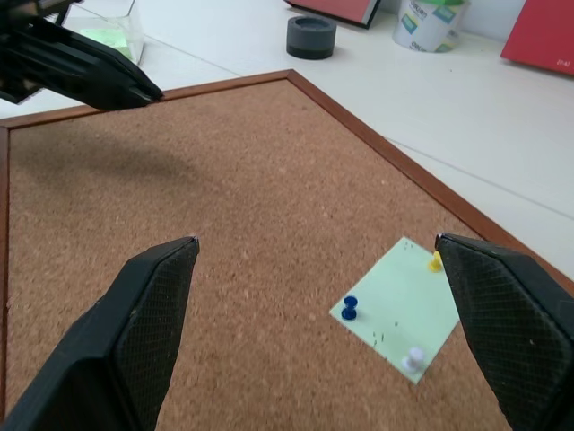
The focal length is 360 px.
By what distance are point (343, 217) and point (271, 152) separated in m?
0.086

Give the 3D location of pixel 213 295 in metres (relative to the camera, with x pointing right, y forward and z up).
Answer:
(-0.036, 0.181, -0.041)

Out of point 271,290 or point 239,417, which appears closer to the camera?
point 239,417

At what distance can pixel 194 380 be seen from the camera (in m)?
0.150

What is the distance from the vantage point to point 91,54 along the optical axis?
20.4cm

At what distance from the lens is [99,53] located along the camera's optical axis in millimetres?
204

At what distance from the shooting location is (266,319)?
173mm

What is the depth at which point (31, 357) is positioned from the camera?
0.517 ft

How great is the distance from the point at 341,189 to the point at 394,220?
43 millimetres

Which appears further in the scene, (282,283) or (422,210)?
(422,210)

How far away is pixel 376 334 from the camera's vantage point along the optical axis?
17.0 cm

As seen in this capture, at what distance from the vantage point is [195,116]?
31.2 cm

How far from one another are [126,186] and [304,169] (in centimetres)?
12.7

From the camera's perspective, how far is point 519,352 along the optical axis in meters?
0.068

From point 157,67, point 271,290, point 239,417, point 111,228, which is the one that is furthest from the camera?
point 157,67

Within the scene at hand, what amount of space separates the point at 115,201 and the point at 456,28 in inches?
19.34

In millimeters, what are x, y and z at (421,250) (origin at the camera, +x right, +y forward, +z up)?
(83, 211, -21)

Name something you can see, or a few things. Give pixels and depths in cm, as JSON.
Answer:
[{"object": "green note", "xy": [396, 308], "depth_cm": 18.1}]
